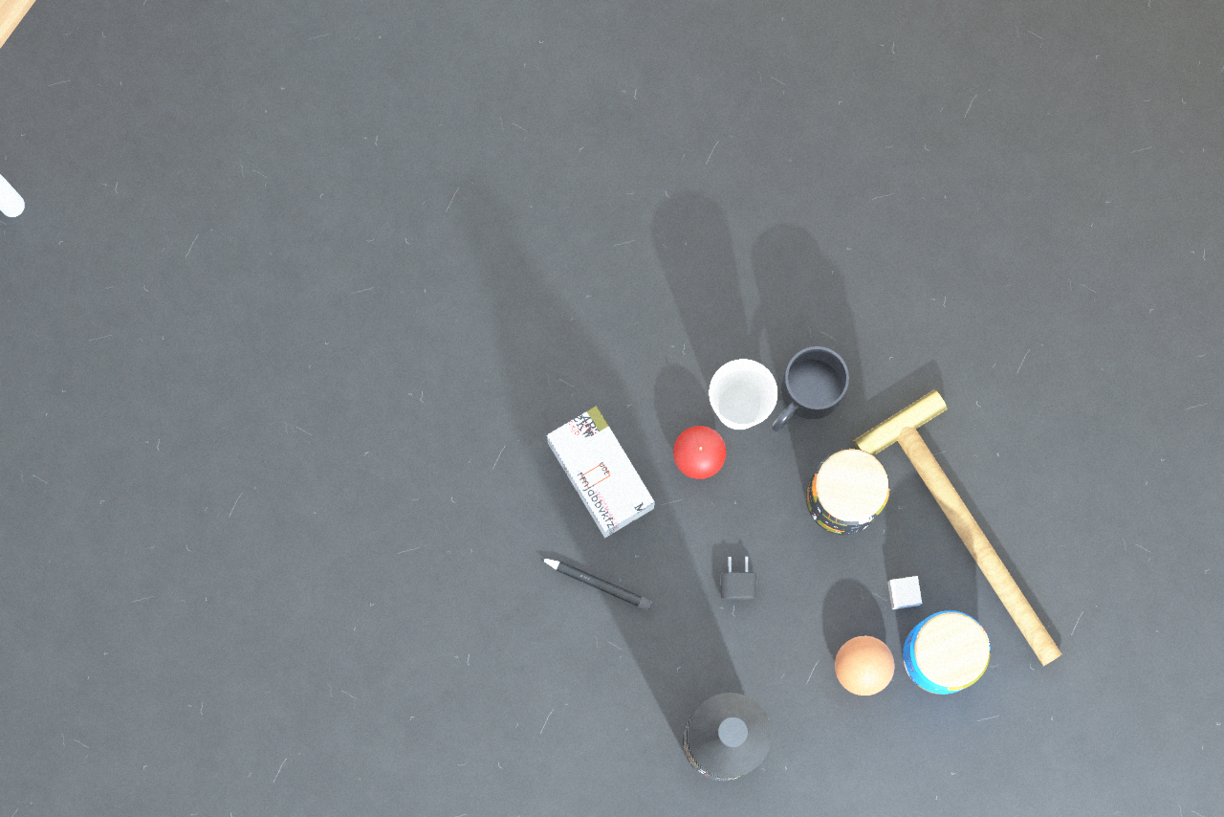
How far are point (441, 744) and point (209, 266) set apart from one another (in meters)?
0.61

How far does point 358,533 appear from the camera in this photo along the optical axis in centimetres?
340.0

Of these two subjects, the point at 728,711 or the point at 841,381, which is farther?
the point at 841,381

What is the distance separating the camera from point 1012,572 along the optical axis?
3.40m

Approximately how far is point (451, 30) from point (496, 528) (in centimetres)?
58.7

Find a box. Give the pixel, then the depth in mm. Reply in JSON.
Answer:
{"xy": [601, 472], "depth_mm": 3340}

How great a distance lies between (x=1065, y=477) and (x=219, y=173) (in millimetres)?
1036

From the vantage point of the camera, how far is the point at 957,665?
3.27m

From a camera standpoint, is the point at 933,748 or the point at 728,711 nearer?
the point at 728,711

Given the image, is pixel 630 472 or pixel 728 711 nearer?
pixel 728 711

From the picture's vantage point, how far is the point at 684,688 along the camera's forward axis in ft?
11.07

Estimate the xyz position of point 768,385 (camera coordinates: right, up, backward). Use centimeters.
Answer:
(17.5, 2.6, -334.5)

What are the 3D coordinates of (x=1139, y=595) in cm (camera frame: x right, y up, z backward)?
(59.9, -21.2, -339.1)

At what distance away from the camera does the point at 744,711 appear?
122.38 inches

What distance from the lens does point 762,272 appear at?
11.300 feet

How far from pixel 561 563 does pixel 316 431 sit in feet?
1.05

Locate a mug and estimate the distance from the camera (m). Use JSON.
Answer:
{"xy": [813, 385], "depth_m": 3.421}

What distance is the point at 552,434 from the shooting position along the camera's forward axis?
334.6cm

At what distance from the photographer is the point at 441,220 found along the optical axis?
11.327ft
